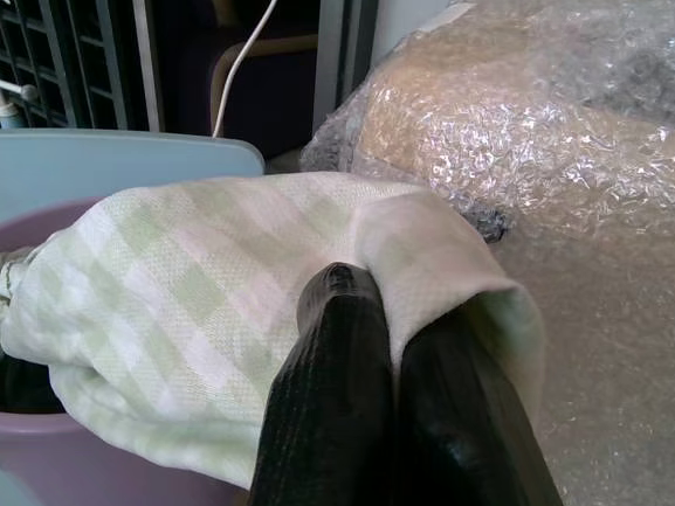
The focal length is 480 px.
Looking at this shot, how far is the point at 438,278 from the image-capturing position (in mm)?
70

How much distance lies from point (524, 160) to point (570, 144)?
2.0cm

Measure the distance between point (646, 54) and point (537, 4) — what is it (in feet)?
0.228

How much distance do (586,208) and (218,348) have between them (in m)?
0.174

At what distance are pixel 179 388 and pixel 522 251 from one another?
0.170 metres

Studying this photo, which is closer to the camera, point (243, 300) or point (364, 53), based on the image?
point (243, 300)

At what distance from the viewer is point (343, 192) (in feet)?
0.400

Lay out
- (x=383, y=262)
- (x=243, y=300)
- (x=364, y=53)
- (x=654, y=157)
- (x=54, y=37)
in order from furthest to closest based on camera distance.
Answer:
(x=54, y=37) → (x=364, y=53) → (x=654, y=157) → (x=243, y=300) → (x=383, y=262)

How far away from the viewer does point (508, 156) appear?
22.0 centimetres

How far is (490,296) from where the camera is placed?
0.241ft

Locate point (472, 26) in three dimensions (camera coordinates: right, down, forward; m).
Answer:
(0.070, -0.118, 0.243)

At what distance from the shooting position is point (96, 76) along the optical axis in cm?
126.0

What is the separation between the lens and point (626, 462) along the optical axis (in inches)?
8.63

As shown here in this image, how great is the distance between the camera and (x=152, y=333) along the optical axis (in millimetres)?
117

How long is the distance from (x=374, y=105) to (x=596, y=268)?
139 millimetres

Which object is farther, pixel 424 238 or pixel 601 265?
pixel 601 265

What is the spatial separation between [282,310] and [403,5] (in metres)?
0.769

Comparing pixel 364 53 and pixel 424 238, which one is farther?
pixel 364 53

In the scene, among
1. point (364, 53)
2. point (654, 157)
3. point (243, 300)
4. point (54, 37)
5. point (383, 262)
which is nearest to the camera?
point (383, 262)

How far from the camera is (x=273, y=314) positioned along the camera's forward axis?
0.334 feet

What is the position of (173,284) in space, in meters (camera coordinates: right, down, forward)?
(-0.039, 0.008, 0.114)

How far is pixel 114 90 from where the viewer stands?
1.233 m

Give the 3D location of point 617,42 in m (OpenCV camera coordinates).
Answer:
(0.123, -0.092, 0.205)
